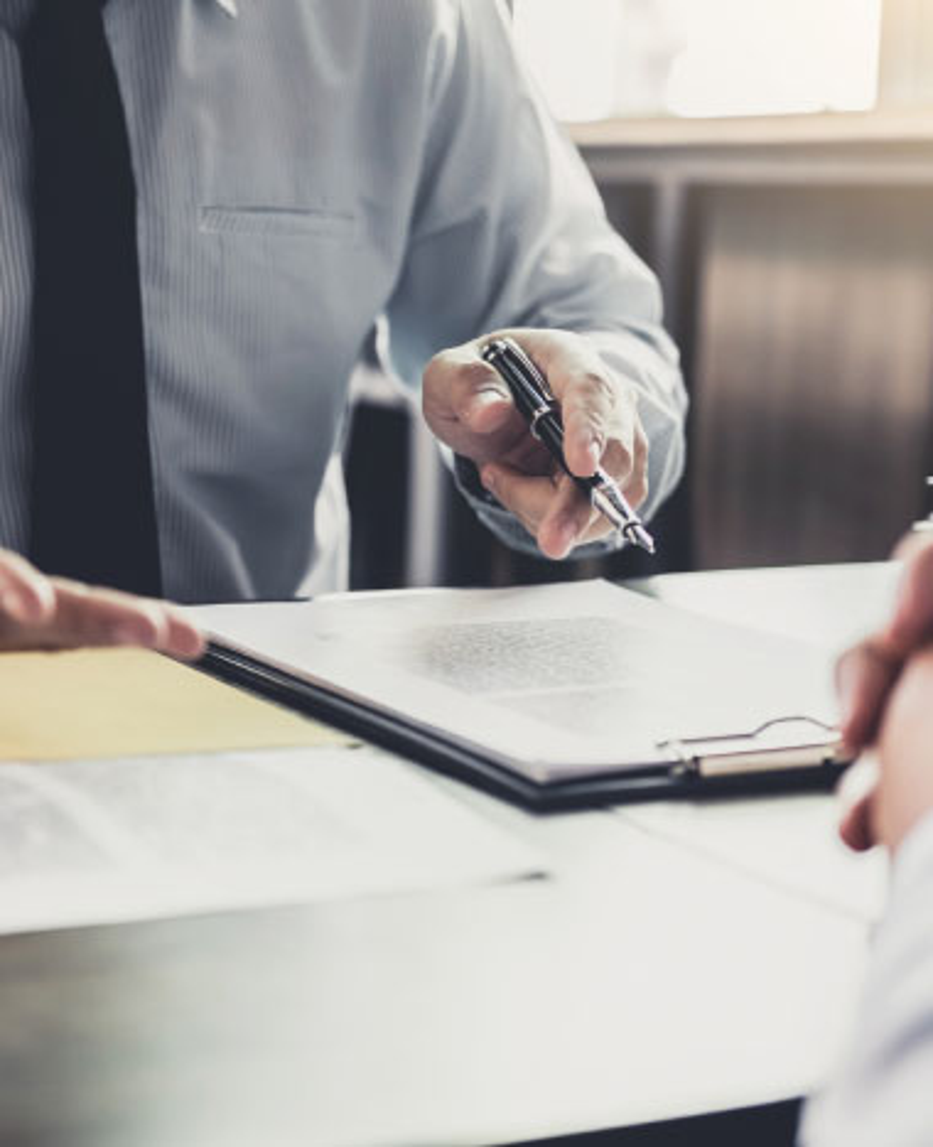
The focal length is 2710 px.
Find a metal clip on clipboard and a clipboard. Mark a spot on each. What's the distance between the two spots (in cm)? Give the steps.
Metal clip on clipboard: pixel (757, 750), depth ≈ 108.2 cm
Clipboard: pixel (659, 779), depth ≈ 106.3 cm
Gap in the image plane ≈ 4.2 cm
Depth gap = 108.2 - 106.3 = 1.9 cm
Straight-line distance = √(gap in the image plane² + depth gap²) = √(4.2² + 1.9²) = 4.6 cm
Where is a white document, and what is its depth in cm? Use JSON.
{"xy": [536, 671], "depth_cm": 119.4}
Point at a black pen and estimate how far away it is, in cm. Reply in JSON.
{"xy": [553, 435], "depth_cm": 135.6}
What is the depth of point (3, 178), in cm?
152.0
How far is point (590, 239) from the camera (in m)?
1.804
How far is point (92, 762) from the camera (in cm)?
104.9
